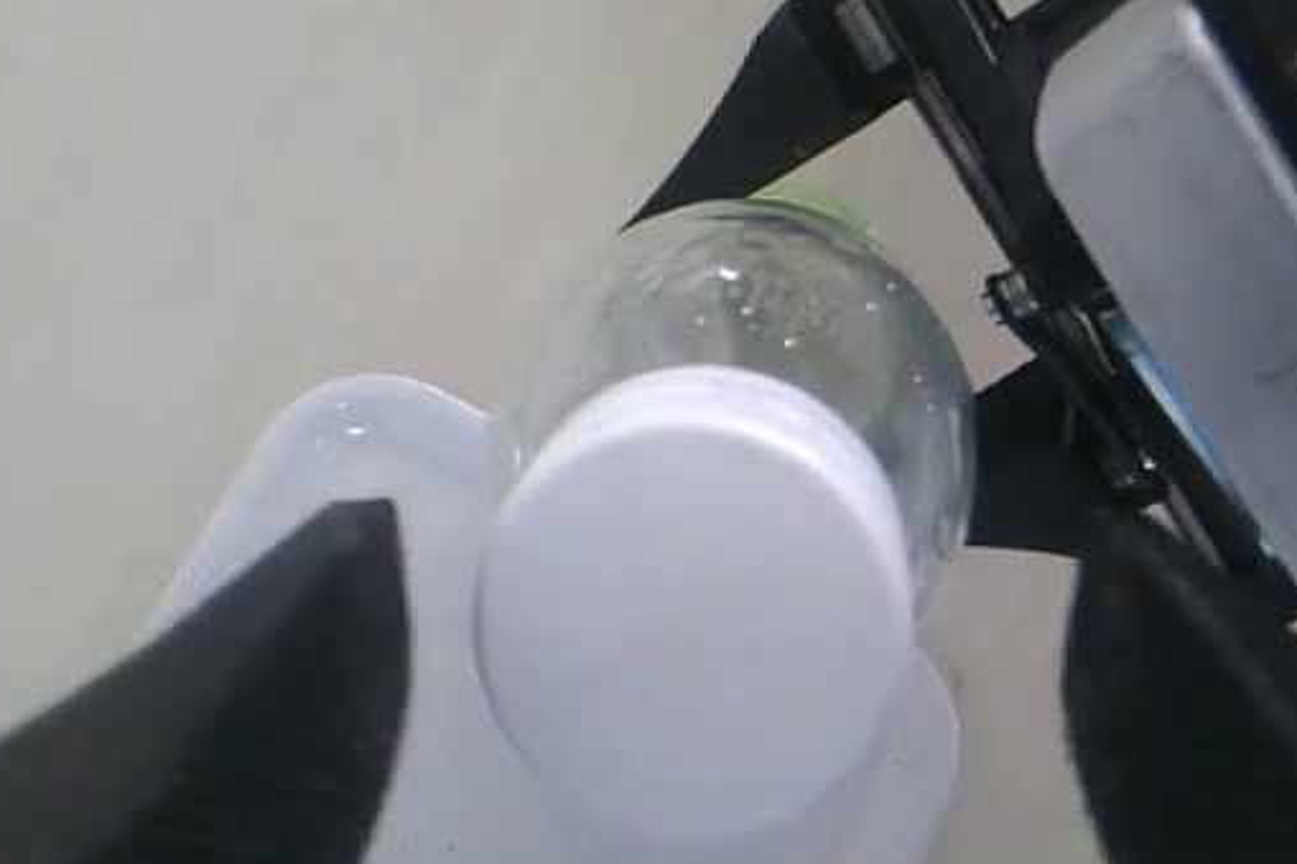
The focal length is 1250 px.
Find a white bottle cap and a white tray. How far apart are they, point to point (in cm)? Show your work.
White bottle cap: pixel (696, 638), depth ≈ 10.6 cm
White tray: pixel (475, 855), depth ≈ 30.9 cm
Difference in the image plane ≈ 12.8 cm
Depth difference = 30.9 - 10.6 = 20.3 cm
Distance = √(difference in the image plane² + depth difference²) = √(12.8² + 20.3²) = 24.0 cm
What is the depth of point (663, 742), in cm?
10.6
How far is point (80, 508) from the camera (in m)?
0.314
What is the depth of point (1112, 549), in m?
0.108
